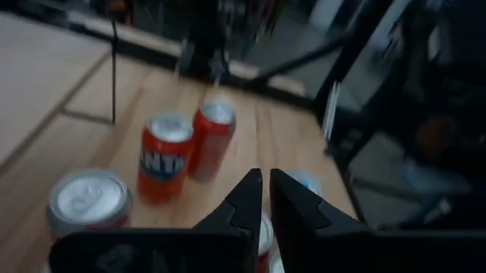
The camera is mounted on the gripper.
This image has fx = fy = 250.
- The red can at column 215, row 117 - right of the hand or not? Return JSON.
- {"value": false}
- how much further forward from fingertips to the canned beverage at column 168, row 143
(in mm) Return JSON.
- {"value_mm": 167}
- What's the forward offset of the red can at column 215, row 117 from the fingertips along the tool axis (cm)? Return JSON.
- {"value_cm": 25}
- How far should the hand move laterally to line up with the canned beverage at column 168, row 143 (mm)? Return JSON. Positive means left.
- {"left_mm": 99}
